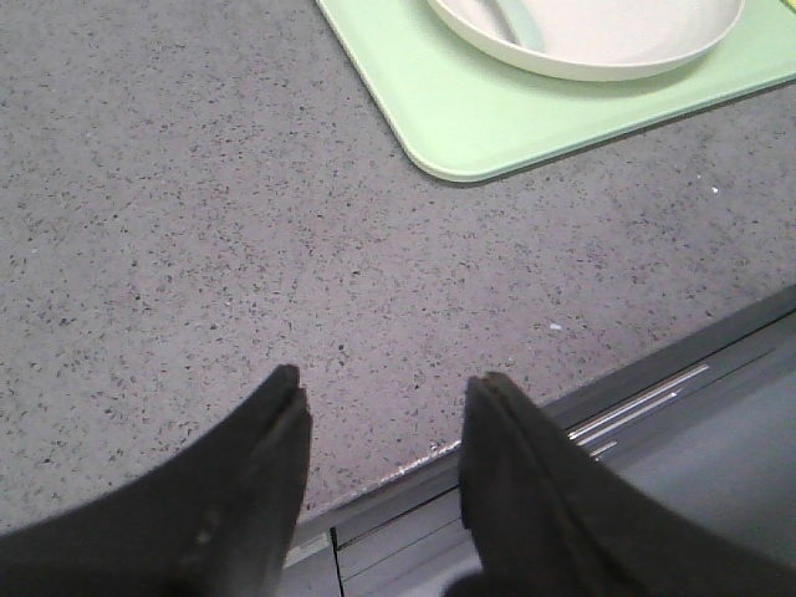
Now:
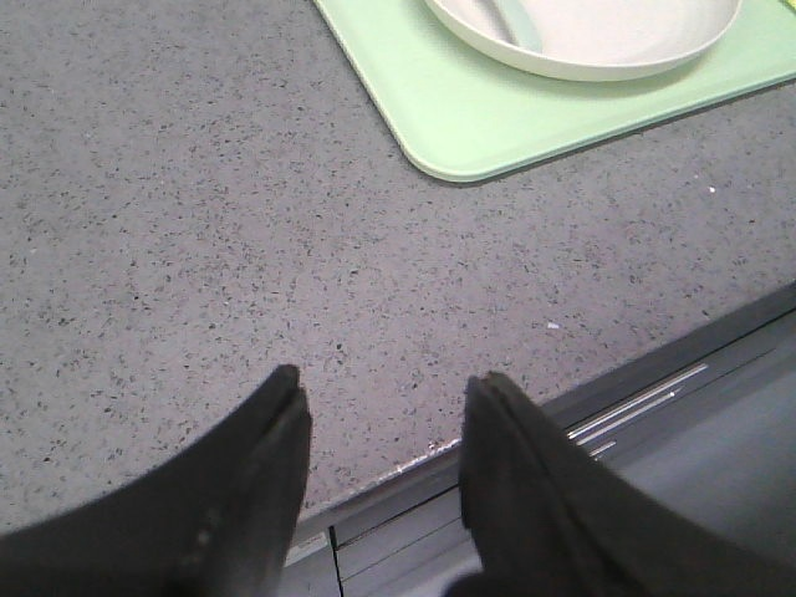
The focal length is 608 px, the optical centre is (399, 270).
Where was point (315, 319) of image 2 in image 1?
[317, 319]
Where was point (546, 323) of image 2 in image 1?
[549, 324]
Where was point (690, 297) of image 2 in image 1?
[693, 298]
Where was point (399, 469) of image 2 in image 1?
[401, 470]
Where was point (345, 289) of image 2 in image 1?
[346, 289]
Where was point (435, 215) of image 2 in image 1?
[437, 215]
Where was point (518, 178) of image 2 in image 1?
[520, 178]
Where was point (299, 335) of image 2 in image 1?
[300, 335]
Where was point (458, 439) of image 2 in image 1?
[459, 440]
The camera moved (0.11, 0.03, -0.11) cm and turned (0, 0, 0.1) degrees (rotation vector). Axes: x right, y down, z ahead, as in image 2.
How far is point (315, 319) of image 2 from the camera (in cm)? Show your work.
Match in image 1: (317, 319)
Lens distortion: small
With the camera's turn undone = (317, 319) rotated by (0, 0, -0.1) degrees = (317, 319)
Shift in x = 317 - 315 = 2 px, too small to triangulate
Estimated depth ~ 29.0 cm
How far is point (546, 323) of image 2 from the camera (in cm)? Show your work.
Match in image 1: (549, 324)
Lens distortion: small
With the camera's turn undone = (549, 324) rotated by (0, 0, -0.1) degrees = (549, 324)
Shift in x = 549 - 546 = 3 px, too small to triangulate
Estimated depth ~ 29.5 cm
